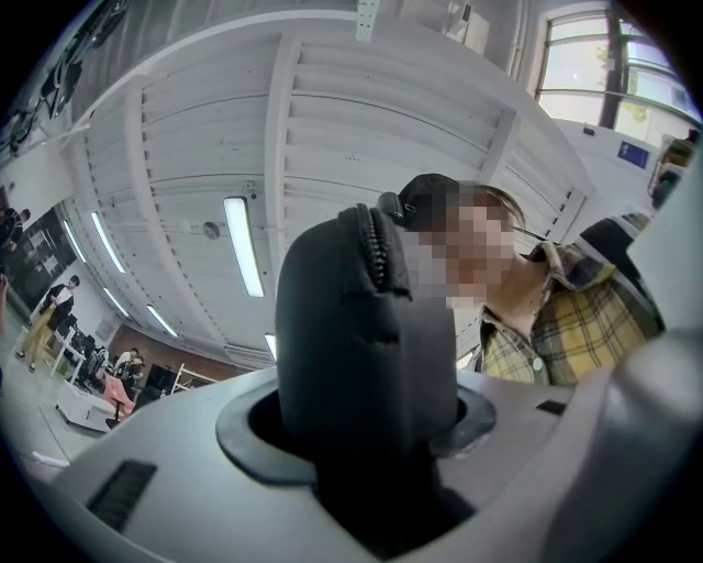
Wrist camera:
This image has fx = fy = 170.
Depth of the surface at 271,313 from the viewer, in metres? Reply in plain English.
The camera is separated from the surface at 271,313 by 2.839 metres.

